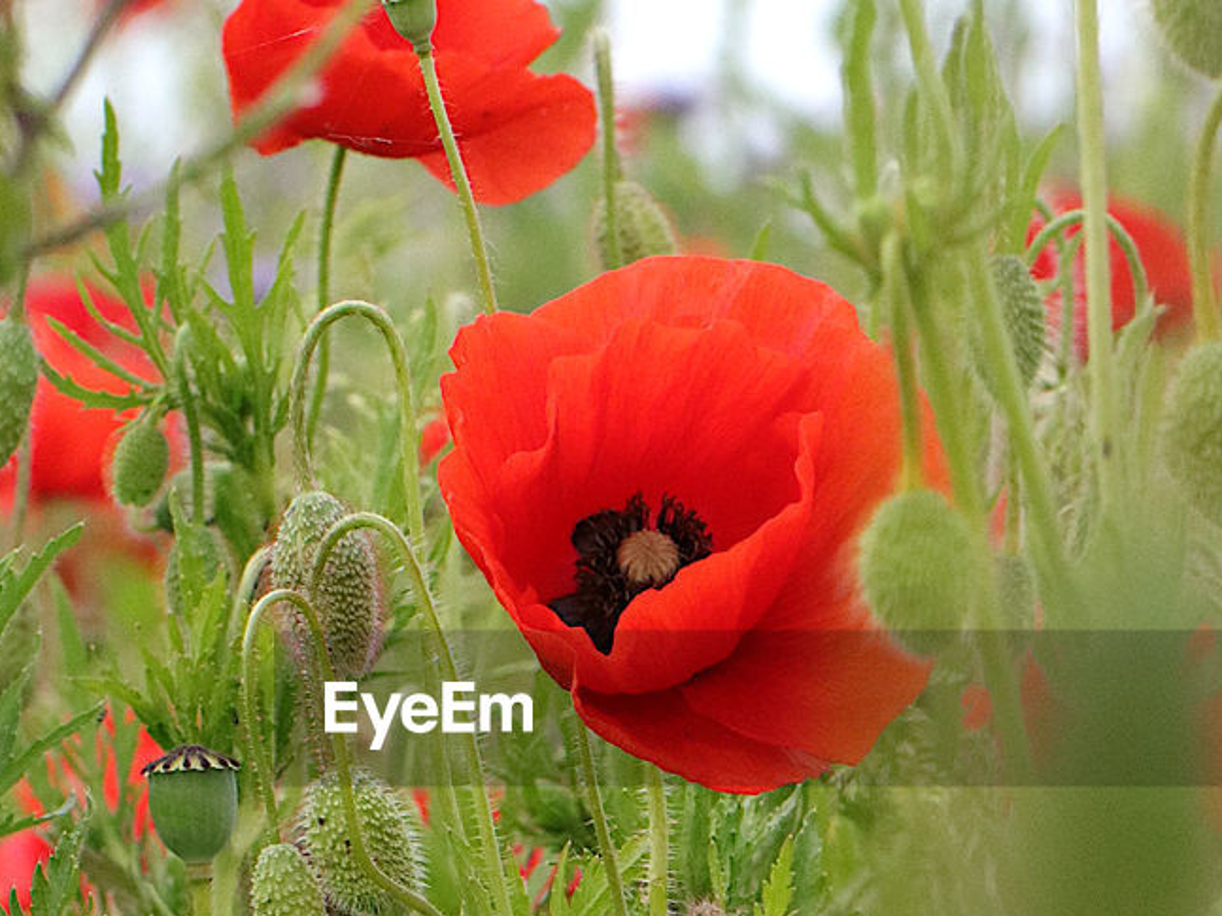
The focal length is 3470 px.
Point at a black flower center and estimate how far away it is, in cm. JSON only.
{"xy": [627, 561], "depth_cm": 47.3}
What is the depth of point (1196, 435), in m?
0.360
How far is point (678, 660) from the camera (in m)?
0.427
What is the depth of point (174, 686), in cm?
46.6
